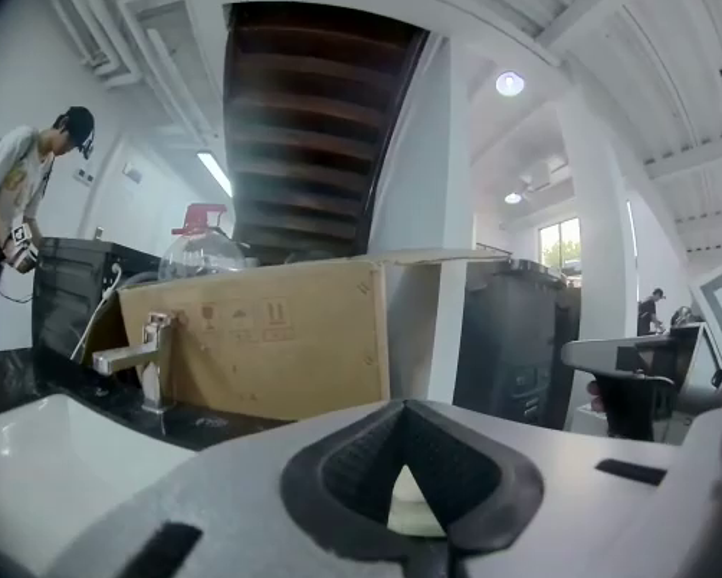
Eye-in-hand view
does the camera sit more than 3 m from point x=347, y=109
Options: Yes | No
No

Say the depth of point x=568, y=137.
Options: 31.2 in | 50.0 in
31.2 in

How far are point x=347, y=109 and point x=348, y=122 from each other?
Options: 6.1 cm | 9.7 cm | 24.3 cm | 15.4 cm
9.7 cm

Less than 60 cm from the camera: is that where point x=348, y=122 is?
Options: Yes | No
No

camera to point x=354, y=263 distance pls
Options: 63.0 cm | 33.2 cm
33.2 cm

